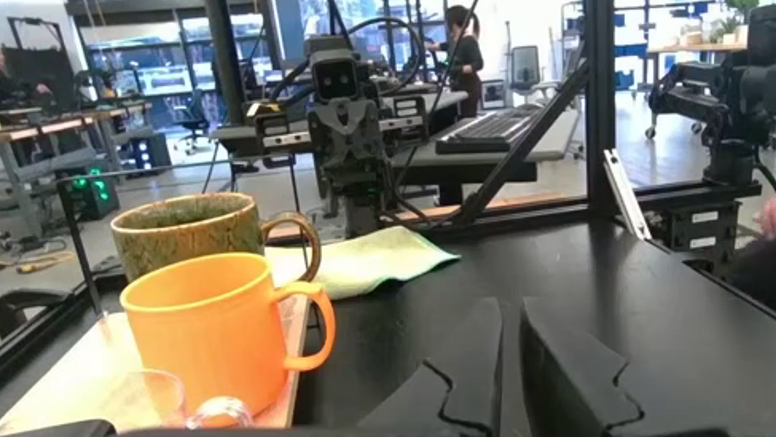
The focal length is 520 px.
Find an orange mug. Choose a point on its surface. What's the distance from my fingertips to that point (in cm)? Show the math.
Where the fingertips would meet: at (511, 324), depth ≈ 11.0 cm
Orange mug: at (227, 343), depth ≈ 28.9 cm
Forward = object depth − fingertip depth = 28.9 − 11.0 = 17.9 cm
Right of the fingertips ≈ -14.3 cm
Down from the fingertips ≈ 4.3 cm
Total distance = √(forward² + right² + down²) = √(17.9² + (-14.3)² + 4.3²) = 23.3 cm
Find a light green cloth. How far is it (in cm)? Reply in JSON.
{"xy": [389, 254], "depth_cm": 64.6}
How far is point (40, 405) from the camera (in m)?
0.366
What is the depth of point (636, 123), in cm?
398.5
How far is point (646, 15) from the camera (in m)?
4.303
